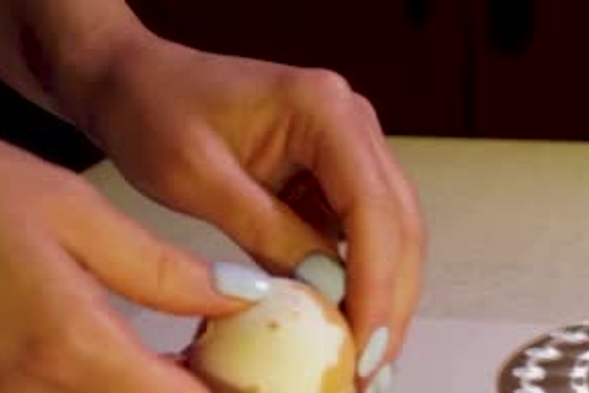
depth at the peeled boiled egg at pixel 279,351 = 25 inches.
